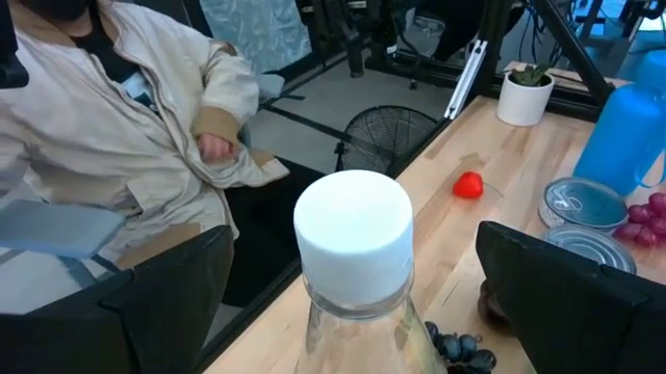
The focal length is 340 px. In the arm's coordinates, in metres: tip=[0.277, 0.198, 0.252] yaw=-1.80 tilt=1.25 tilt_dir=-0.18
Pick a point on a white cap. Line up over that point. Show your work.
White cap: pixel (352, 212)
Where the gripper would land: (363, 241)
Offset right in the image ≈ -0.002 m
Offset up in the image ≈ -0.013 m (as if seen from straight overhead; perspective puts the point's pixel above the landing spot)
Image right, in the arm's axes = (cos(yaw), sin(yaw)) = (cos(-1.80), sin(-1.80)) = (-0.227, -0.974)
Image up, in the arm's axes = (-sin(yaw), cos(yaw)) = (0.974, -0.227)
Move = offset right × image right + offset up × image up = -0.002 × (-0.227, -0.974) + (-0.013) × (0.974, -0.227) = (-0.012, 0.005) m
New position = tip + move = (0.277, 0.198) + (-0.012, 0.005) = (0.265, 0.203) m
Length of the move = √((-0.012)² + 0.005²) = 0.013 m
Lined up to begin with (within 0.02 m)? 0.013 < 0.02, so yes
